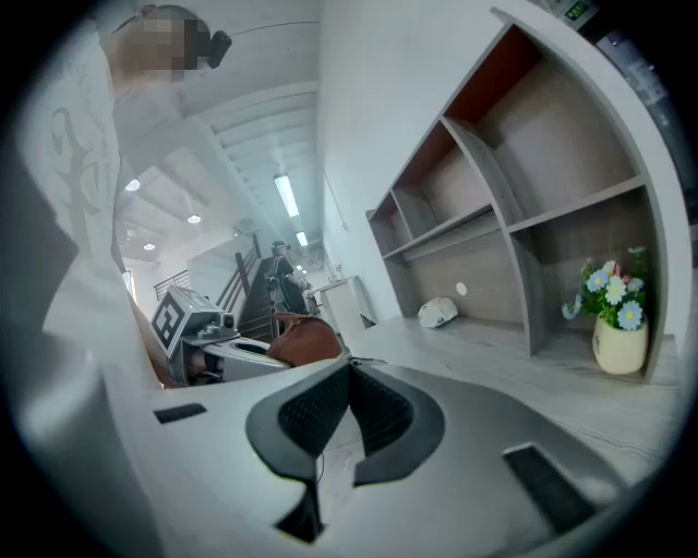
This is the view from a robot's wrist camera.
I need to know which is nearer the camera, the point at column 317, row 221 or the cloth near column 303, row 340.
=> cloth near column 303, row 340
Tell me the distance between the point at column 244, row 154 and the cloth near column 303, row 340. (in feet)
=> 8.1
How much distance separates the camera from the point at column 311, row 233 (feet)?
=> 13.6
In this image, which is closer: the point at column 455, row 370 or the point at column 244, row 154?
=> point at column 455, row 370
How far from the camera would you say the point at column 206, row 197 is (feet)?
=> 6.5
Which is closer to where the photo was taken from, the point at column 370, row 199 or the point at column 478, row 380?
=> point at column 478, row 380
